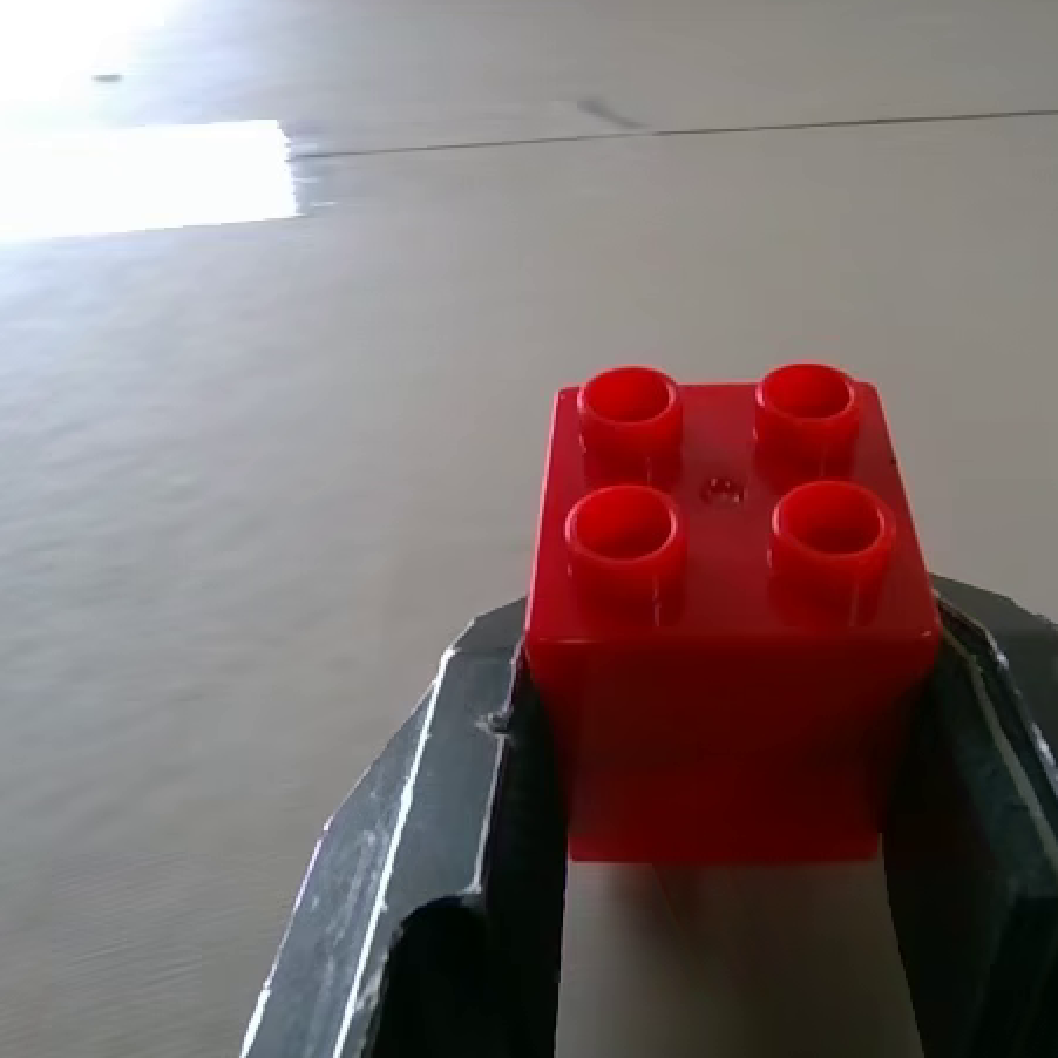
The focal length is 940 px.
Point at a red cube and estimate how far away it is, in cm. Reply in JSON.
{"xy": [728, 587], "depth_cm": 7.2}
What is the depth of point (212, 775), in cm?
10.3
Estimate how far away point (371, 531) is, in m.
0.133
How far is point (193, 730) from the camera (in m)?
0.108
